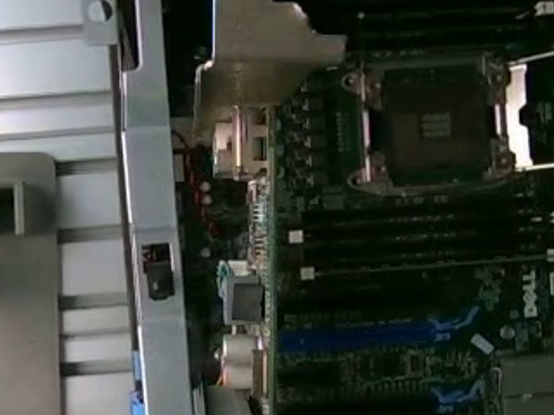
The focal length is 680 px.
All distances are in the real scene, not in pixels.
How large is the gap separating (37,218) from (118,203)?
0.156 feet

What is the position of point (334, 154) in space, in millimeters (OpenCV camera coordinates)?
(32, -29, 394)

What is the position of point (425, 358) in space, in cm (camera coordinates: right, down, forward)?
(8.4, 8.7, 39.6)

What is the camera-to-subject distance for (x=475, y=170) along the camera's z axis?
40.3 centimetres

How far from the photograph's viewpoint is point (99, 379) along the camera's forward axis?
389 millimetres

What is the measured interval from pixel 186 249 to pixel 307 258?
6.7 centimetres

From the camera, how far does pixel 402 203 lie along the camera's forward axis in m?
0.398

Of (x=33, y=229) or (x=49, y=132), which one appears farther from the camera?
(x=49, y=132)

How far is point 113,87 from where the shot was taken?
15.15 inches

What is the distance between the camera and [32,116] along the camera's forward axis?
15.48 inches

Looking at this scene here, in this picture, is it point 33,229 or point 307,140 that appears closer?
point 33,229

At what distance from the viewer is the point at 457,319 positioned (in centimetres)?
39.7

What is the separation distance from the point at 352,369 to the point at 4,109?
0.828 ft

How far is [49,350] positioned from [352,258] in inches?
7.20

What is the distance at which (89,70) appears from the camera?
39.9 centimetres

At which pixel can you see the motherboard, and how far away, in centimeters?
(478, 248), 40.2 centimeters

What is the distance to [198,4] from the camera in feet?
1.276
